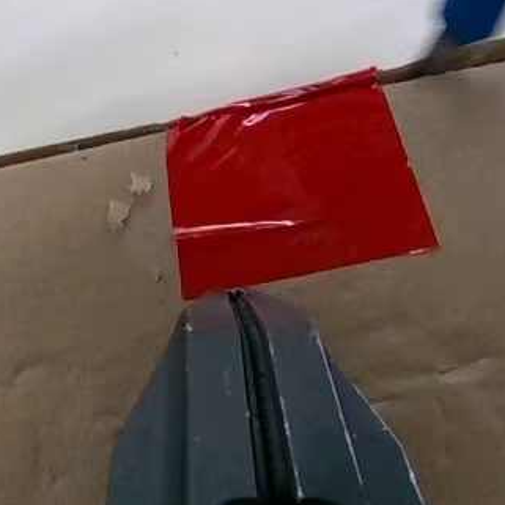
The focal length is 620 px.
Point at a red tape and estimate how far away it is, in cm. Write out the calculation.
Location: (293, 183)
Edges: (172, 206), (406, 158)
Span in the image = √((406 - 172)² + (206 - 158)²) = 239 px
Actual span ≈ 4.5 cm
Depth = focal length × actual span / span in the image = 620 × 4.5 / 239 = 11.7 cm
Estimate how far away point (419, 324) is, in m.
0.10
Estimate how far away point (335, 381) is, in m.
0.07
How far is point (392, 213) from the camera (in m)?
0.11
